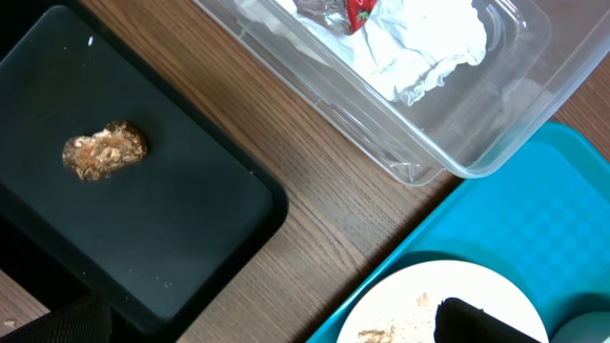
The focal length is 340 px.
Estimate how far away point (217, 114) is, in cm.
29.6
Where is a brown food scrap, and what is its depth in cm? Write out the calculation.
Location: (99, 154)
Endpoints: (66, 166), (142, 136)
Size in pixels = sqrt((142 - 66)^2 + (166 - 136)^2) = 82 px
Real size: about 6.6 cm
Depth = focal length * real size / size in pixels = 340 * 6.6 / 82 = 27.4 cm
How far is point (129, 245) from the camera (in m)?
0.296
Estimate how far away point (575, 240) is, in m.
0.313
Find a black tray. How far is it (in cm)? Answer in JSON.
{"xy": [145, 237], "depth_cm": 29.6}
